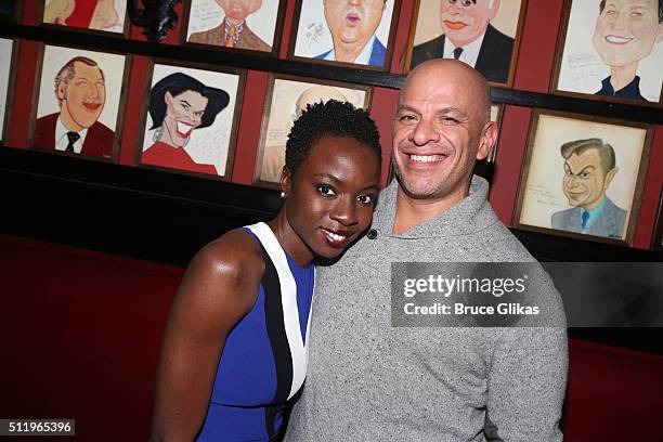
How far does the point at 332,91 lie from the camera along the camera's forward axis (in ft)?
8.65

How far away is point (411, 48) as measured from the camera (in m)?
2.56

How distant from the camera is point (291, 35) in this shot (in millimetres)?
2668

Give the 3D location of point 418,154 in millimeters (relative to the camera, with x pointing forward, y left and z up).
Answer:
(1479, -230, 175)

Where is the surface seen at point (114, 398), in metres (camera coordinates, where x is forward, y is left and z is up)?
(2.08, 0.80, -0.65)

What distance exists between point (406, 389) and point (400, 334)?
136 mm

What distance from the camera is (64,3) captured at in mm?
2896

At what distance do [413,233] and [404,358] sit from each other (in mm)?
321

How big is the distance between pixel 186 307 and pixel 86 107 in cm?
201

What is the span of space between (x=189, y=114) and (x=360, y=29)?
0.93m

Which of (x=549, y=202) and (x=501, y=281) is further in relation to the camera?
(x=549, y=202)

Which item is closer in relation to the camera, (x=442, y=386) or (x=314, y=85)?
(x=442, y=386)

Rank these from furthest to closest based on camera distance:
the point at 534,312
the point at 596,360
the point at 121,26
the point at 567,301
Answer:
the point at 121,26 → the point at 567,301 → the point at 596,360 → the point at 534,312

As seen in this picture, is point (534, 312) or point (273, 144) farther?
point (273, 144)

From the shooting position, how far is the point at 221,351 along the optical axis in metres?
1.33

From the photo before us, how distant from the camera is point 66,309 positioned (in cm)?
211

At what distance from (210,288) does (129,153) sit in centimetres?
182

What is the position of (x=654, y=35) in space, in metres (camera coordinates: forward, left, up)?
(2.34, -1.35, 0.77)

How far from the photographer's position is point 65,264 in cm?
214

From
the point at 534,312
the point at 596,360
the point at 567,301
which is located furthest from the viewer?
the point at 567,301

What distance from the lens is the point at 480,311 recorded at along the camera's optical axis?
1.38m

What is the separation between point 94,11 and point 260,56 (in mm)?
930

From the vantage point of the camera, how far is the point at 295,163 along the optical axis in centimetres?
148
